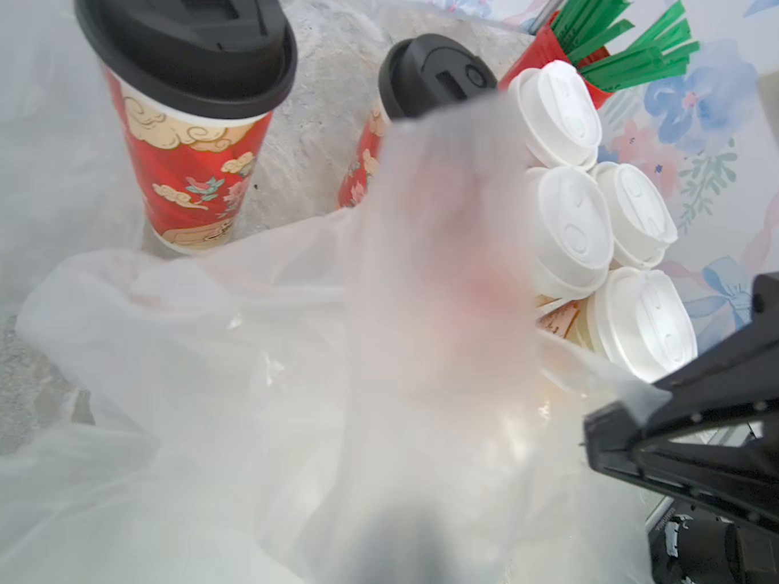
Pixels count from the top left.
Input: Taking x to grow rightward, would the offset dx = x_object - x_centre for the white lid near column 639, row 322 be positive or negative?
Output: positive
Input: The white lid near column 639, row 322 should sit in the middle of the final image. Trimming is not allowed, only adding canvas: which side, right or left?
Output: right
